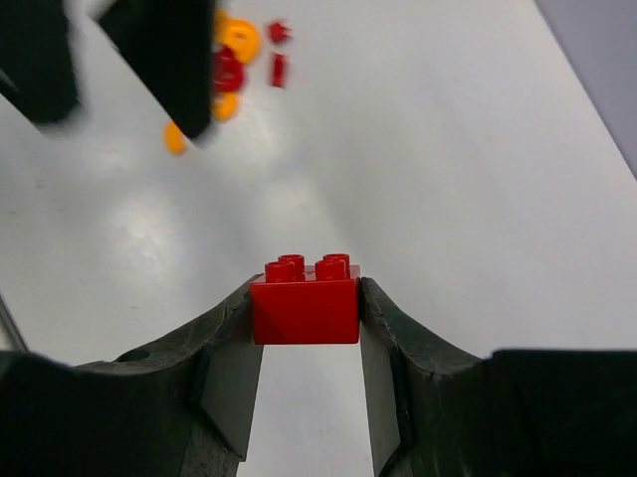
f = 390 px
Q: Estimate the distance from the camera to the surface at (315, 168). Round it.
A: 44 cm
Q: depth of the surface at (299, 371)
Round it.
A: 42 cm
Q: So how far is the surface at (346, 412) from the surface at (315, 168)? Round it.
A: 27 cm
Q: The surface at (195, 362) and the surface at (9, 317): how much farther off is the second one? Round it.
A: 32 cm
Q: Tell me the distance between the camera and the surface at (421, 404). Round it.
A: 5 cm
Q: Distance between the surface at (195, 362) and the surface at (421, 404) please
Round it.
A: 4 cm
Q: What depth would a depth sensor at the camera report for the surface at (217, 285)? Round it.
A: 42 cm
Q: Calculate the distance from the surface at (9, 317) to the surface at (299, 371). Round it.
A: 30 cm
